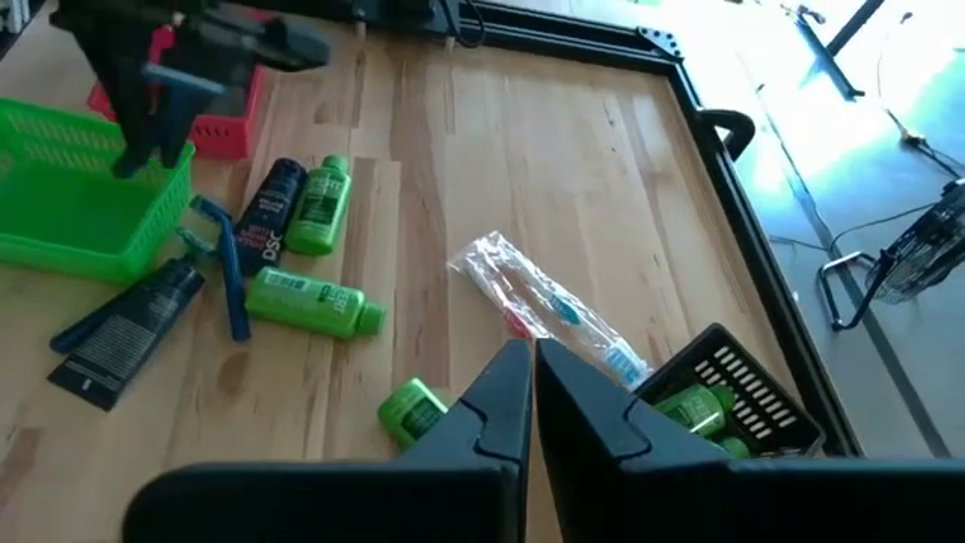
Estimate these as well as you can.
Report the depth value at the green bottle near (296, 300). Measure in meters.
The green bottle near (296, 300) sits about 0.352m away.
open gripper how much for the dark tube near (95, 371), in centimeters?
Around 3.8cm across.
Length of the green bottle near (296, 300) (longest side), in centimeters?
Approximately 9.6cm.
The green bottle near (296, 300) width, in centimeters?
Best guess: 3.6cm.
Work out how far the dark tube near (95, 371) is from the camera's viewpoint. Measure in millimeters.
Close to 310mm.
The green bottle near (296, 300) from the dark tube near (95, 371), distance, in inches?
Roughly 5.1in.
